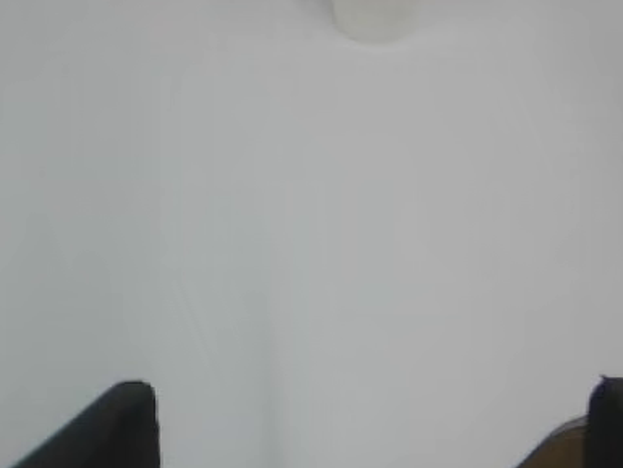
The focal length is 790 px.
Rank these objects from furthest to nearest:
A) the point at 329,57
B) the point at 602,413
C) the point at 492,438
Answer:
the point at 329,57
the point at 492,438
the point at 602,413

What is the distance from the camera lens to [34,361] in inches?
15.13

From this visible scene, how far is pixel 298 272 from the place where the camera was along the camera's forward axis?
413 mm

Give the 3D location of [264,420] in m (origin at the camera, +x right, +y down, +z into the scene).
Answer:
(-0.022, 0.086, 0.372)

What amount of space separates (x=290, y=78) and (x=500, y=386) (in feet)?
0.731

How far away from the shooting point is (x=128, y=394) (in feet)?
0.369

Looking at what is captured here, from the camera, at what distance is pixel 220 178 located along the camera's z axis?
44.3 cm

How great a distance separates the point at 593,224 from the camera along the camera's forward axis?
17.06 inches

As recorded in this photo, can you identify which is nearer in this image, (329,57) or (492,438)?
(492,438)

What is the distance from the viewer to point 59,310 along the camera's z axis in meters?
0.399

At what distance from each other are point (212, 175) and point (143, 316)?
91 millimetres

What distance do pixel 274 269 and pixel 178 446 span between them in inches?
3.94

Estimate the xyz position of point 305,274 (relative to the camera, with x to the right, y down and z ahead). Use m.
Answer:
(-0.003, 0.021, 0.413)

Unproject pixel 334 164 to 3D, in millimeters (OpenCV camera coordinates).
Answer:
(13, -40, 451)

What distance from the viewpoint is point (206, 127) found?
0.463 metres

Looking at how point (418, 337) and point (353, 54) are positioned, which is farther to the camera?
point (353, 54)

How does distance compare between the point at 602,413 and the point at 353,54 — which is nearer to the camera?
the point at 602,413

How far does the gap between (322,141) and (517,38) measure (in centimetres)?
15.4

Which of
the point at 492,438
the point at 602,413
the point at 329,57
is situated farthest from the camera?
the point at 329,57

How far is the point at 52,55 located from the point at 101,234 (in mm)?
132

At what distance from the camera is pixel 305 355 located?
0.389 metres

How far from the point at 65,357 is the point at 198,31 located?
0.223 meters

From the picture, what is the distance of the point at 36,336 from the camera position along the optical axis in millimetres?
391
